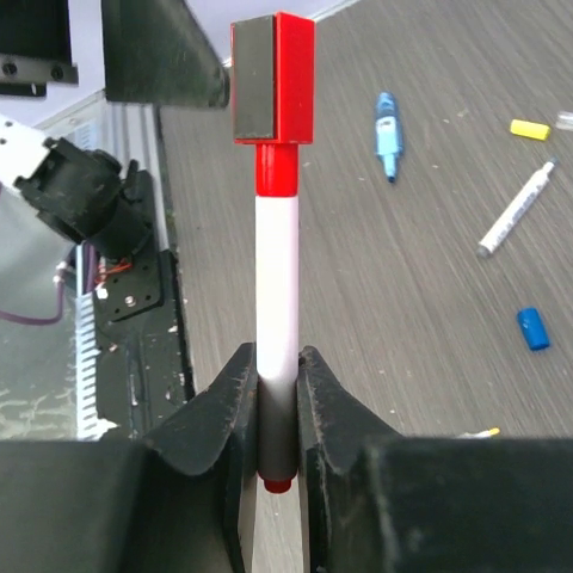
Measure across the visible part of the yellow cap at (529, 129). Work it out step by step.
True size ~ 3.4 cm
Edge pixels: (510, 126), (549, 133)
Size in the image = sqrt((549 - 510)**2 + (133 - 126)**2) = 40 px
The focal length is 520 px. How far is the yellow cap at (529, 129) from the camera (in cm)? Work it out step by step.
Depth = focal length * true size / size in the image = 520 * 3.4 / 40 = 44.2 cm
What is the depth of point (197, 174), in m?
0.62
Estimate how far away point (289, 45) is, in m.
0.10
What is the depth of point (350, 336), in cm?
45.9
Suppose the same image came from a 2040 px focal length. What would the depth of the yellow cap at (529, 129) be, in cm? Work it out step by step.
Depth = focal length * true size / size in the image = 2040 * 3.4 / 40 = 173.4 cm
